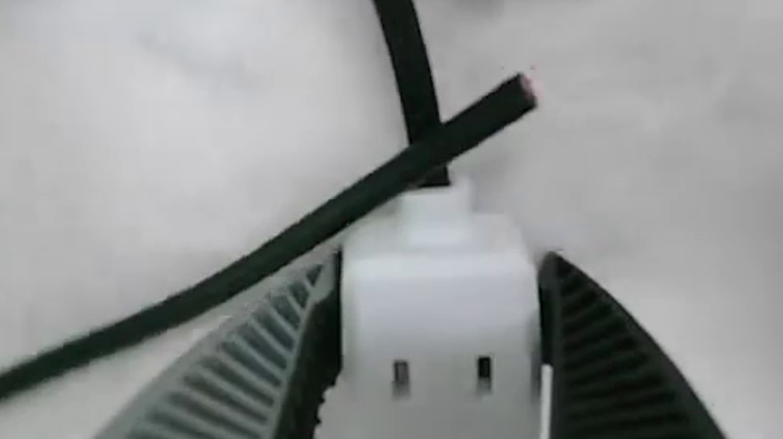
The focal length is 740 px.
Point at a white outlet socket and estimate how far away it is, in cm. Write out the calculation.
Pixel: (441, 400)
Opposite edges: (341, 357), (542, 357)
Size in pixels = 542 - 341 = 201 px
Real size: about 3.1 cm
Distance from the camera = focal length * real size / size in pixels = 740 * 3.1 / 201 = 11.4 cm
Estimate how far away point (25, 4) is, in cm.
12.0
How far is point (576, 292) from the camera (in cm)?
11.7
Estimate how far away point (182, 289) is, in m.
0.137
